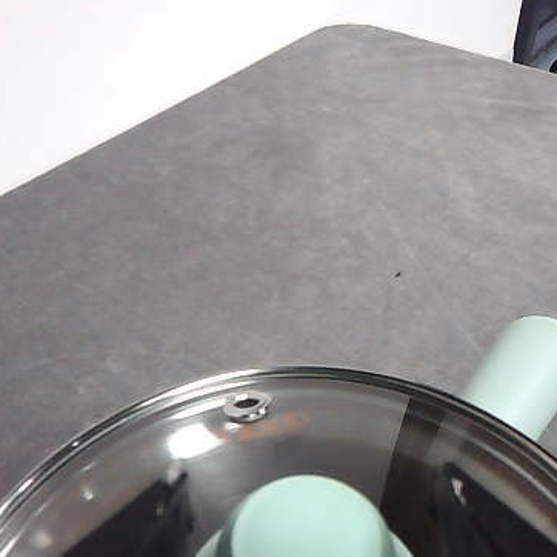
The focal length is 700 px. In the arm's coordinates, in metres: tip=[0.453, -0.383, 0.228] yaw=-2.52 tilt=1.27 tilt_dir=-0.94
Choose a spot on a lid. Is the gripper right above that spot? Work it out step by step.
Lid: at (234, 431)
Where the gripper would land: (319, 494)
Offset right in the picture ≈ -0.024 m
Offset up in the picture ≈ 0.055 m
Picture right, in the arm's axes = (cos(yaw), sin(yaw)) = (cos(-2.52), sin(-2.52)) = (-0.813, -0.582)
Picture up, in the arm's axes = (-sin(yaw), cos(yaw)) = (0.582, -0.813)
Move = offset right × picture right + offset up × picture up = -0.024 × (-0.813, -0.582) + 0.055 × (0.582, -0.813) = (0.052, -0.031) m
New position = tip + move = (0.453, -0.383) + (0.052, -0.031) = (0.505, -0.414) m
Length of the move = √(0.052² + (-0.031)²) = 0.061 m
Lined up (within 0.02 m)? 0.061 ≥ 0.02, so no
